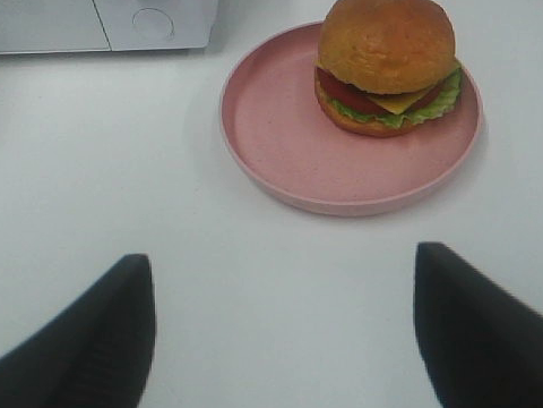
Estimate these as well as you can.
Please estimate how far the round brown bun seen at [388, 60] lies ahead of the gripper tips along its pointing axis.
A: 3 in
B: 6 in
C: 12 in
C
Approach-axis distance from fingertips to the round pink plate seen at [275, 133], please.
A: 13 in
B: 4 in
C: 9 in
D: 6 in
A
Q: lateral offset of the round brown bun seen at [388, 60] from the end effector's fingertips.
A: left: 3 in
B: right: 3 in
B
